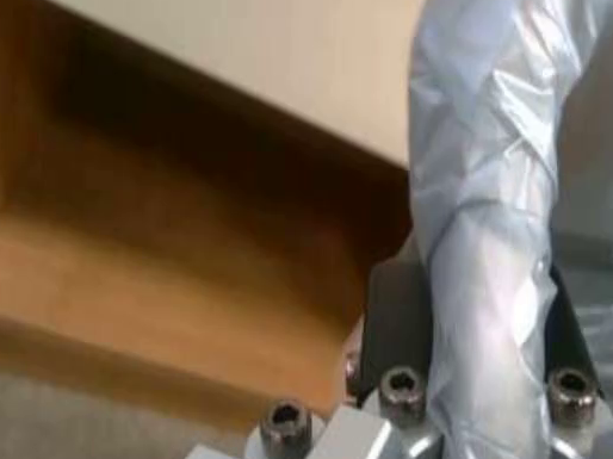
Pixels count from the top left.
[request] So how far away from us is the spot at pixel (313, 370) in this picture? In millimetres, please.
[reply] 540 mm.
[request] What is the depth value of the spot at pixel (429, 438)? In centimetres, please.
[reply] 9.5 cm.
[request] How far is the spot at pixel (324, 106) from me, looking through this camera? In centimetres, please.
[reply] 36.3 cm.
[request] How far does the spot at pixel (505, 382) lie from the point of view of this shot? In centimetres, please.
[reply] 9.1 cm.
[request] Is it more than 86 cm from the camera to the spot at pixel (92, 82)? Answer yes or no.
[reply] No.
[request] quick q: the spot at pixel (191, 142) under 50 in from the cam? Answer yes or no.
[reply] Yes.
